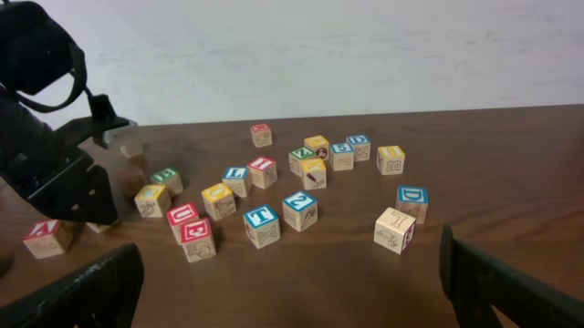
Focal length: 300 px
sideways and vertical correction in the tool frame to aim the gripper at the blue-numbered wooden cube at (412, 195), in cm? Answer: 13.8 to the right, then 10.0 down
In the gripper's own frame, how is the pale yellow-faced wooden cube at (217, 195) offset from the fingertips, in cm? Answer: 8.8 to the left, then 11.4 down, then 23.8 forward
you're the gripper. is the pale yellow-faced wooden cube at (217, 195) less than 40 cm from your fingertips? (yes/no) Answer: yes
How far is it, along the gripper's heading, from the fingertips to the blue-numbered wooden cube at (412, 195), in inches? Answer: 8.5
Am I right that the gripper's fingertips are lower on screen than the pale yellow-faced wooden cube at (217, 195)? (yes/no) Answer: yes
